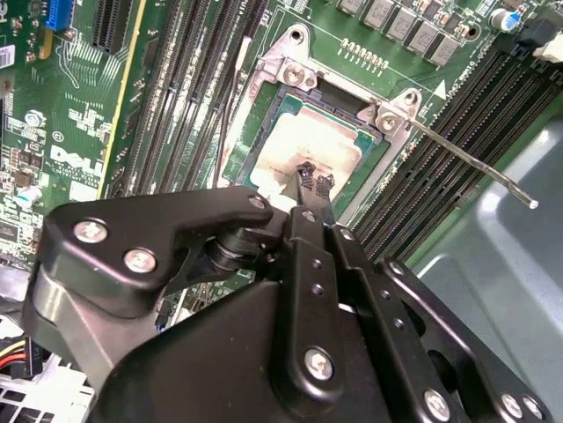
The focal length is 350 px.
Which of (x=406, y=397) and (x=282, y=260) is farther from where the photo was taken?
(x=282, y=260)

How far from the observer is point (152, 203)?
0.293ft

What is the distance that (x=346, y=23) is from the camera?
5.35 inches

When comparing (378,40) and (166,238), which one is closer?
(166,238)

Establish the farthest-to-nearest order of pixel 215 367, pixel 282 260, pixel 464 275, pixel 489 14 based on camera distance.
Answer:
pixel 464 275 → pixel 489 14 → pixel 282 260 → pixel 215 367

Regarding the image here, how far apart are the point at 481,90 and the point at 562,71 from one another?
27mm

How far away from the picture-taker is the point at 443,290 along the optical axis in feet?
0.594

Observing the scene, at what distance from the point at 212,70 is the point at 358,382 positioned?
5.01 inches

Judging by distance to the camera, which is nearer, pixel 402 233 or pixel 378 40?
pixel 378 40

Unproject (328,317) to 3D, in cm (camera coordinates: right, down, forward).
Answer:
(1.1, 2.4, 7.7)

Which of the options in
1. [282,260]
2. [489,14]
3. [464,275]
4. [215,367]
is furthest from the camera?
[464,275]

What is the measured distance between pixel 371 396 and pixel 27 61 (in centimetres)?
15.4

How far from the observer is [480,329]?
0.500ft

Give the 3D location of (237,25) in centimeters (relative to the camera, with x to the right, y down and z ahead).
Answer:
(-1.7, -7.2, 13.6)

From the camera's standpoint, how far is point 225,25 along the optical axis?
0.446 ft

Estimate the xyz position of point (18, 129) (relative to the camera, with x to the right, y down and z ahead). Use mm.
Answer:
(-123, -37, 162)

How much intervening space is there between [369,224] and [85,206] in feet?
0.472

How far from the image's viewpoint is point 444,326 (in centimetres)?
10.4

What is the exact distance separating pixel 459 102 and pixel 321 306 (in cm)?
11.8

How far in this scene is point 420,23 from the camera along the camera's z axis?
130mm

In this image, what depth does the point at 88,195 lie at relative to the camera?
0.598 feet

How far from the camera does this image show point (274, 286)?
0.286 ft

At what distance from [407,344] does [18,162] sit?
191 millimetres
